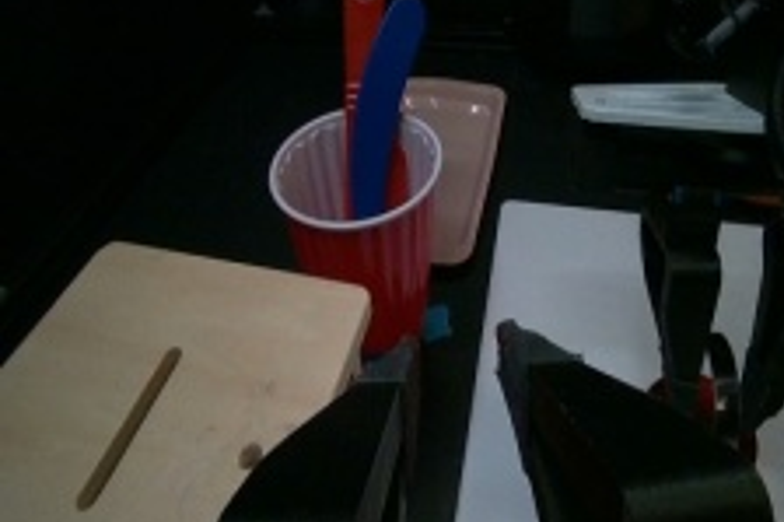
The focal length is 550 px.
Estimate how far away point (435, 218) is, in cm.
44.2
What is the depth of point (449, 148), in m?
0.502
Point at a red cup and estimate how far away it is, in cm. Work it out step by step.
Pixel: (390, 253)
Opposite edges: (292, 230), (432, 236)
Apparent size = √((432 − 292)² + (236 − 230)²) = 140 px
Real size ≈ 7.5 cm
Distance from the camera = focal length × real size ÷ apparent size = 550 × 7.5 ÷ 140 = 29.5 cm
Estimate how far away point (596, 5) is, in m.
0.561
